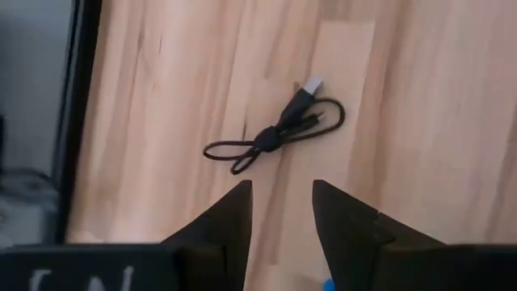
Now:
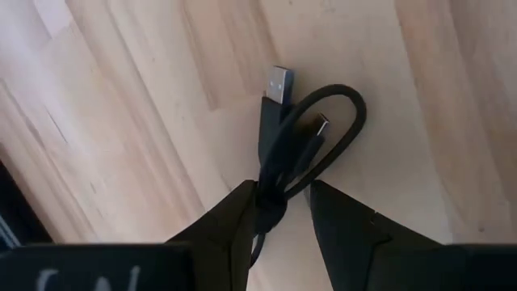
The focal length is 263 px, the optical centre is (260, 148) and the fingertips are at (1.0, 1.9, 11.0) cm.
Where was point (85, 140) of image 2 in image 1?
[174, 58]
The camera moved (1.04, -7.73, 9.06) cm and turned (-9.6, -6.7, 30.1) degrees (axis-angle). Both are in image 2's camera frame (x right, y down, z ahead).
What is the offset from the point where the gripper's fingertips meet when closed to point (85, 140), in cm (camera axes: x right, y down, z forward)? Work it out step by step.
In image 1: (174, 58)
Lens distortion: small
Without the rotation = (174, 58) rotated by (9.6, 6.7, -30.1) degrees = (157, 62)
Shift in y = 62 − 140 = -78 px
Pixels from centre = 62 − 148 = -86 px
Depth = (focal length × move down − pixels from centre × move ahead) / shift = (263 × (-7.73) − (-86) × 9.06) / (-78) = (-2032.99 − (-779.16)) / (-78) = -1253.83 / (-78) = 16.1 cm
Right of the camera ≈ -10.9 cm
Down from the camera ≈ -0.5 cm
Offset = (right, down, depth) − fingertips = (-10.9, -0.5, 16.1) − (1.0, 1.9, 11.0) = (-11.9, -2.4, 5.1) cm
Would the fingertips close on that exact spot? no
